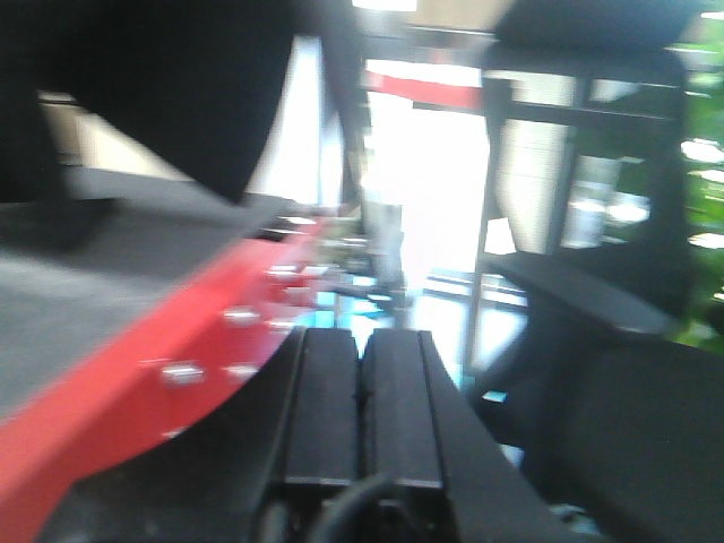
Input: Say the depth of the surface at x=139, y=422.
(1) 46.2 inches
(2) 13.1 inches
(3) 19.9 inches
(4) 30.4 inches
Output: 2
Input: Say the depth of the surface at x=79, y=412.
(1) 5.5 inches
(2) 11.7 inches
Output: 2
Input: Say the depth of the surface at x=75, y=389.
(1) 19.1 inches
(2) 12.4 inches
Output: 2
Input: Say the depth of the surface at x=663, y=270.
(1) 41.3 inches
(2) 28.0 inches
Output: 1
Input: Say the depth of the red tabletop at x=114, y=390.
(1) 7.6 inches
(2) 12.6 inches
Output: 2
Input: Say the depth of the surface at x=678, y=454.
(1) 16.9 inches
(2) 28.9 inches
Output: 2
